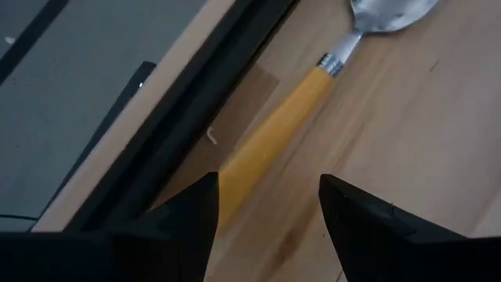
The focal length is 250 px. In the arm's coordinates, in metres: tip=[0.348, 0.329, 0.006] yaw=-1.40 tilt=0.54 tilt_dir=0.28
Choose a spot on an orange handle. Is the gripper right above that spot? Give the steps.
Orange handle: pixel (243, 171)
Spot straight below the gripper: (275, 187)
Error right in the picture ≈ -0.013 m
Error up in the picture ≈ 0.006 m
Picture right, in the arm's axes = (cos(yaw), sin(yaw)) = (cos(-1.40), sin(-1.40)) = (0.170, -0.985)
Picture up, in the arm's axes = (-sin(yaw), cos(yaw)) = (0.985, 0.170)
Move = error right * picture right + error up * picture up = -0.013 * (0.170, -0.985) + 0.006 * (0.985, 0.170) = (0.004, 0.014) m
New position = tip + move = (0.348, 0.329) + (0.004, 0.014) = (0.352, 0.343) m
Length of the move = sqrt(0.004^2 + 0.014^2) = 0.015 m
Lined up (within 0.02 m)? 0.015 < 0.02, so yes
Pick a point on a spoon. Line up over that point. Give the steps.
Spoon: pixel (383, 16)
Spot straight below the gripper: (275, 187)
Error right in the picture ≈ 0.048 m
Error up in the picture ≈ 0.074 m
Picture right, in the arm's axes = (cos(yaw), sin(yaw)) = (cos(-1.40), sin(-1.40)) = (0.170, -0.985)
Picture up, in the arm's axes = (-sin(yaw), cos(yaw)) = (0.985, 0.170)
Move = error right * picture right + error up * picture up = 0.048 * (0.170, -0.985) + 0.074 * (0.985, 0.170) = (0.081, -0.035) m
New position = tip + move = (0.348, 0.329) + (0.081, -0.035) = (0.429, 0.294) m
Length of the move = sqrt(0.081^2 + (-0.035)^2) = 0.088 m
Lined up already (within 0.02 m)? 0.088 >= 0.02, so no
